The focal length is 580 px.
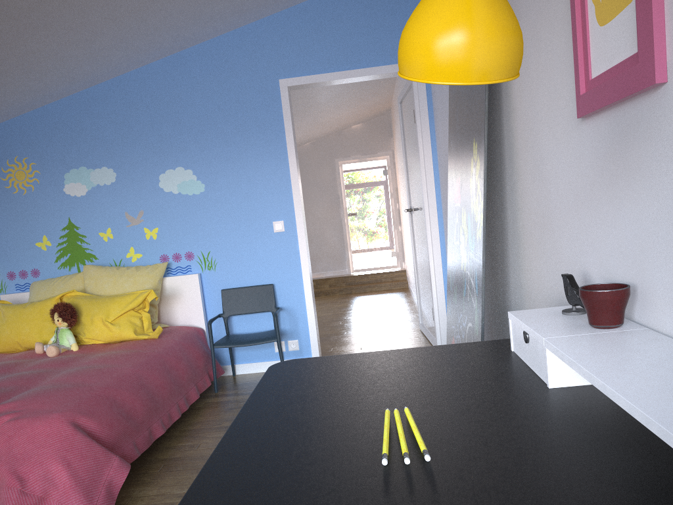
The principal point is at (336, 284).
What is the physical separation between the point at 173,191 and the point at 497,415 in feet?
12.3

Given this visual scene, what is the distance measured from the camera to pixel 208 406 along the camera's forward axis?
3.74m

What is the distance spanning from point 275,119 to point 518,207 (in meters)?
2.62

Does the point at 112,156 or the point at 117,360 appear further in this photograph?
the point at 112,156

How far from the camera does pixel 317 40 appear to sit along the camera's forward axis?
4.13 meters

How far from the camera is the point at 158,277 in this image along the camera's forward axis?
420 cm

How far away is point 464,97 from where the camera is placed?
2.41 m

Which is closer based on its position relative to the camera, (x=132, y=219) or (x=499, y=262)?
(x=499, y=262)

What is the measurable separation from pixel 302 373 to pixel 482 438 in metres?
0.60

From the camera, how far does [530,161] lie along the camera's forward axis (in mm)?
1811

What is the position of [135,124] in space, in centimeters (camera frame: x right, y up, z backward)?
(-148, 118, -428)

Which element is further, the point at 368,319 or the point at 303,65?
the point at 368,319

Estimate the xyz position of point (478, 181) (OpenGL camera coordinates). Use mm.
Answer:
(513, 374, -2107)

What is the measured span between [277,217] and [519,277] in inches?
98.6

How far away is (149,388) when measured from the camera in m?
3.14

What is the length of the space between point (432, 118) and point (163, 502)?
305 cm

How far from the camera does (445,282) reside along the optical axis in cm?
429

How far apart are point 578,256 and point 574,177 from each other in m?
0.20

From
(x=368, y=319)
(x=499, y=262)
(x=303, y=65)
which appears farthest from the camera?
(x=368, y=319)

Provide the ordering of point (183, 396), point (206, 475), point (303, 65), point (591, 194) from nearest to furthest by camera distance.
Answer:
point (206, 475)
point (591, 194)
point (183, 396)
point (303, 65)

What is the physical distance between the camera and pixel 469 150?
2.29 metres

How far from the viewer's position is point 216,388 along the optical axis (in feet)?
13.2

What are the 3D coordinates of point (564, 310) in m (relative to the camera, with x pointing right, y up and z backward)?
(0.51, -0.06, -1.31)
